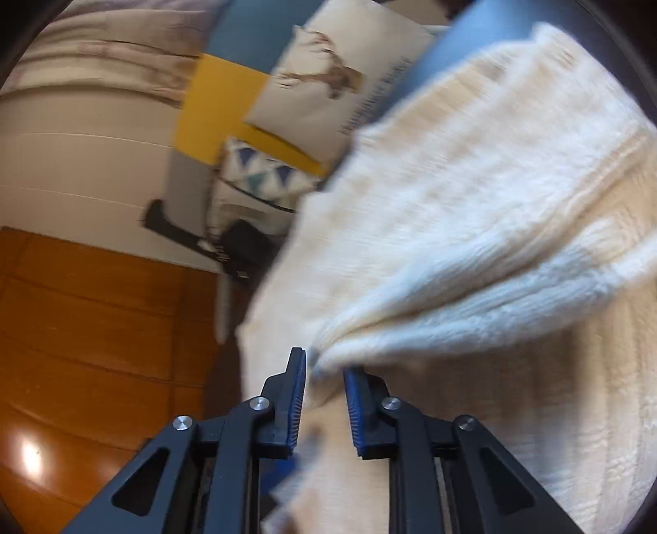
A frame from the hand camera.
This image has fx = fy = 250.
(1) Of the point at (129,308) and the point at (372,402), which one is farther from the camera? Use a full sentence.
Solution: Of the point at (372,402) and the point at (129,308), the one with the larger depth is the point at (129,308).
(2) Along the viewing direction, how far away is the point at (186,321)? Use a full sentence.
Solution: The point at (186,321) sits 1.299 meters from the camera.
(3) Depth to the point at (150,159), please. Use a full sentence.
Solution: The camera is separated from the point at (150,159) by 0.872 meters.
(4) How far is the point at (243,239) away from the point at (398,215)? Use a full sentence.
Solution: As the crow flies, the point at (243,239) to the point at (398,215) is 0.689 meters.
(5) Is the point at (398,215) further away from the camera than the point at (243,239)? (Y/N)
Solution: N
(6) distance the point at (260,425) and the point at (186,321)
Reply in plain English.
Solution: Straight-line distance, the point at (260,425) to the point at (186,321): 1.455 meters.
